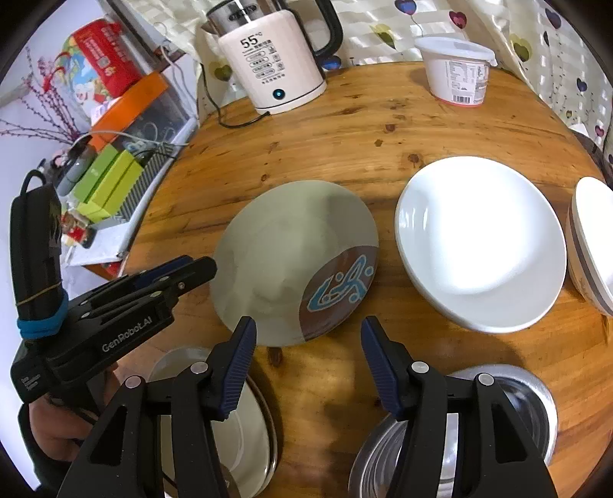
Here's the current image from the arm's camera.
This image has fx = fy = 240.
1. How distant is the white deep dish at pixel (479, 241) from point (324, 344)?
(a) 3.5 inches
(b) 5.2 inches
b
2. Tell me how far into the scene point (220, 295) sits, measured from the camera.
(a) 14.6 inches
(b) 4.0 inches
(c) 7.6 inches
c
3. Camera distance of the white deep dish at pixel (479, 241)?
(a) 3.3 inches
(b) 7.4 inches
(c) 2.2 inches
(d) 5.0 inches
d
4. With point (298, 200) as zero, what's the depth of point (287, 122)?
(a) 7.3 inches
(b) 4.3 inches
(c) 12.2 inches
b
5. Not the pixel distance, the real one: how far is point (128, 183) from point (298, 200)?
(a) 9.7 inches
(b) 35.7 inches
(c) 68.6 inches
(d) 18.6 inches
d
